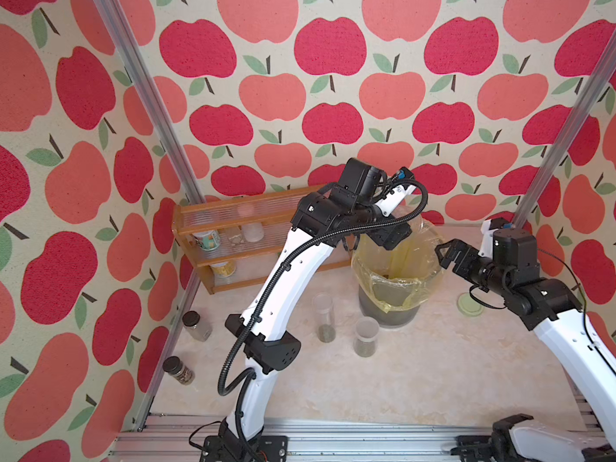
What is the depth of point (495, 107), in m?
0.934
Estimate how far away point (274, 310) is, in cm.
49.4
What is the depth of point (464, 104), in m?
0.929
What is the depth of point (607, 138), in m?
0.845
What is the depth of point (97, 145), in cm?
70.2
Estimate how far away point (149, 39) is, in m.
0.792
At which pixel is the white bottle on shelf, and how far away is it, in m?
(252, 230), 0.967 m
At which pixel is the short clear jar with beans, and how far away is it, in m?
(366, 337), 0.827 m
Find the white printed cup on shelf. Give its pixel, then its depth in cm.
(208, 241), 93.0 cm
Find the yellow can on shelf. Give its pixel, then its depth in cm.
(223, 272), 104.4 cm
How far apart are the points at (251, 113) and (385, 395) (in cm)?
88.0
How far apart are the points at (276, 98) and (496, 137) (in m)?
0.678
